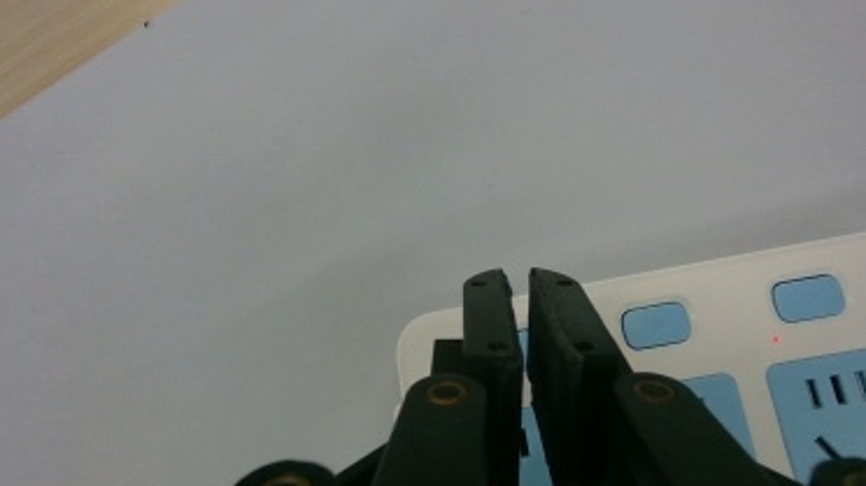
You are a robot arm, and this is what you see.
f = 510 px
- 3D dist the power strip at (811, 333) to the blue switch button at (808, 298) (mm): 10
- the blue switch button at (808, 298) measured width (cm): 1.1
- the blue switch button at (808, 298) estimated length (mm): 18
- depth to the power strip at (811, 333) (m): 0.135
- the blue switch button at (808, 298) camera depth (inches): 5.4
